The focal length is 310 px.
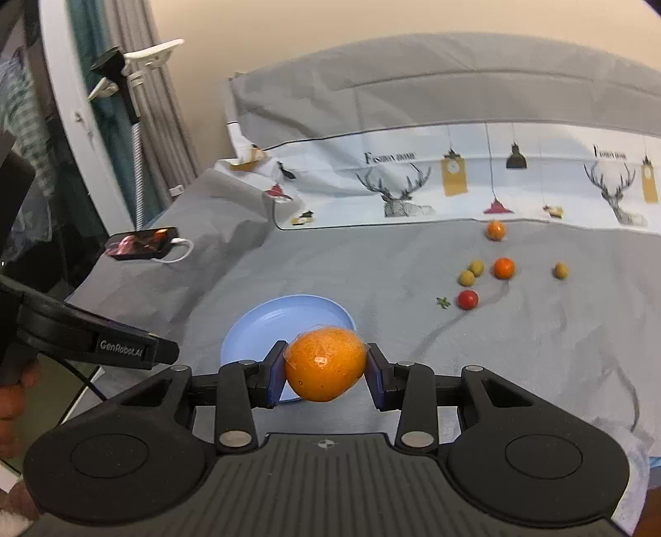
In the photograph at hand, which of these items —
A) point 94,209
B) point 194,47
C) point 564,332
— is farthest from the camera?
point 94,209

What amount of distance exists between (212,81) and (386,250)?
2.953 feet

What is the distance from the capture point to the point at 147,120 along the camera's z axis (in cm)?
75.6

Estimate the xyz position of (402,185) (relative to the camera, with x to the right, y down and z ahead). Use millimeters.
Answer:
(185, -230, 739)

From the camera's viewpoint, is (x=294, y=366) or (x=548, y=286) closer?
(x=294, y=366)

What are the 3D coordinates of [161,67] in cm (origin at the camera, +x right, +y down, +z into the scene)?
(-63.9, -80.4, 85.6)

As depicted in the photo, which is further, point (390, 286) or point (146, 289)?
point (390, 286)

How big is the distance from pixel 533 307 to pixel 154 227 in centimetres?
67.7

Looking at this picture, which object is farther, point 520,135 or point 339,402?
point 520,135

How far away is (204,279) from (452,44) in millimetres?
769

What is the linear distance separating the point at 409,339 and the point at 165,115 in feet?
3.674

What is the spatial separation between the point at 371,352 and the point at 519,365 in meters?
0.321

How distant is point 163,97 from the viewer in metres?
0.900

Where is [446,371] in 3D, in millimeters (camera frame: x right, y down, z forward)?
(152, 119, 364)

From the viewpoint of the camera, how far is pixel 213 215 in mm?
577

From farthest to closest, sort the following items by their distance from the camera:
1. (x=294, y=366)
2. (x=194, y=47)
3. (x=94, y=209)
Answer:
(x=94, y=209) > (x=194, y=47) > (x=294, y=366)

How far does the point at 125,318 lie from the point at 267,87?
699 mm

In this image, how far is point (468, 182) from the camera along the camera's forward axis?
689 millimetres

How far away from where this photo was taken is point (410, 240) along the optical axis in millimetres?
619

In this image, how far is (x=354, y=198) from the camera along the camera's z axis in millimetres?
782

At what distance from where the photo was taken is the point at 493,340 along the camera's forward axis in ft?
1.251

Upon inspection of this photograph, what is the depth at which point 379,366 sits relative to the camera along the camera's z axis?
0.110 m

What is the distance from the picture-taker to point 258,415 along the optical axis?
0.369 meters
